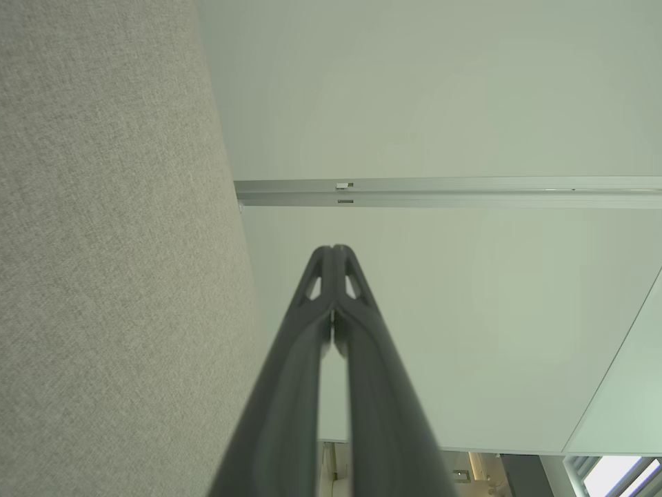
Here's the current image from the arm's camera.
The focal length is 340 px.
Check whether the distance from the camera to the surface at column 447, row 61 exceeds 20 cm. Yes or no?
yes
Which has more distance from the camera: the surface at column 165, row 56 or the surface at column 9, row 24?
surface at column 165, row 56
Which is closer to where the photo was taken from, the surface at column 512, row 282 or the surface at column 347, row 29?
surface at column 347, row 29
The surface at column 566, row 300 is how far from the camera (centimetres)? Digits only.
81.7
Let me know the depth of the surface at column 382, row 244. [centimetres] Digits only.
77.8
